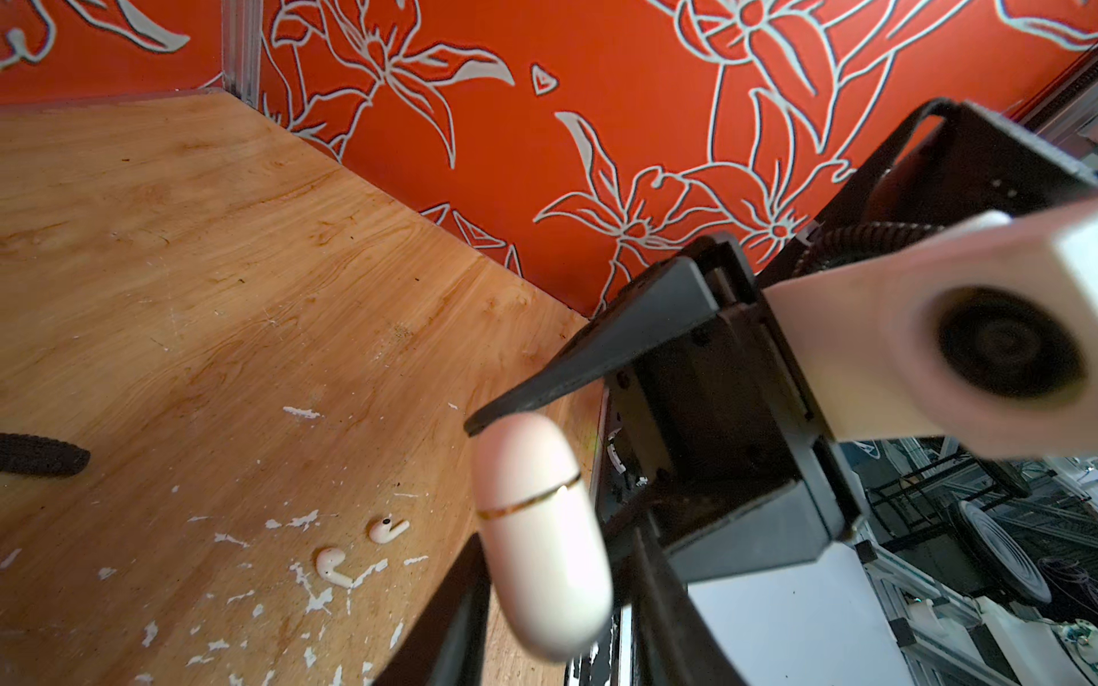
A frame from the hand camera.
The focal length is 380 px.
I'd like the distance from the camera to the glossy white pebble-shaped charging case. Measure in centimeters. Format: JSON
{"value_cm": 6.6}

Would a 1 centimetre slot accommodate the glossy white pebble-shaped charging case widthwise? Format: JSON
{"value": false}

